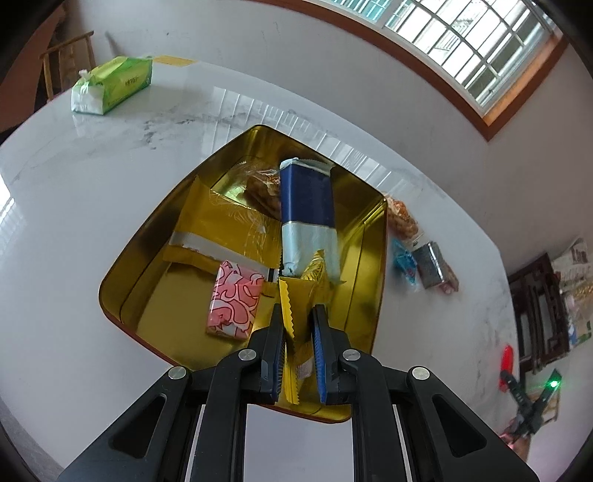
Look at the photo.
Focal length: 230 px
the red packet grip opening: 3.1 centimetres
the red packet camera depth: 14.7 centimetres
